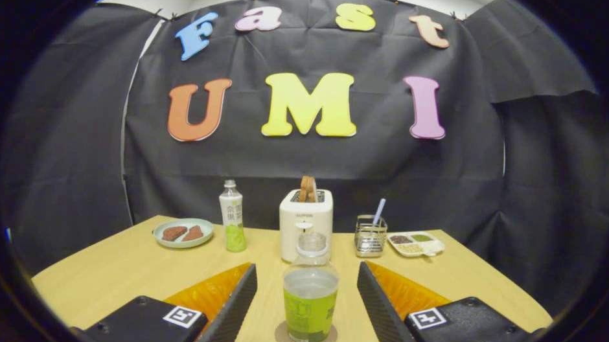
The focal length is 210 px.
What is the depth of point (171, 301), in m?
0.076
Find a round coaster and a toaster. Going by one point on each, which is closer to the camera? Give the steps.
Round coaster: pixel (280, 333), depth ≈ 23.4 cm
Toaster: pixel (306, 217), depth ≈ 46.0 cm
Depths: 23.4 < 46.0
Closer to the camera: round coaster
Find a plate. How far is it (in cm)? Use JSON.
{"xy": [188, 222], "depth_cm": 63.6}
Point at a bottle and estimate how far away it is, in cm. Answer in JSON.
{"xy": [309, 277], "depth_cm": 18.8}
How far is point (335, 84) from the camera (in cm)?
70.0
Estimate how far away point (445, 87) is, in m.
0.637
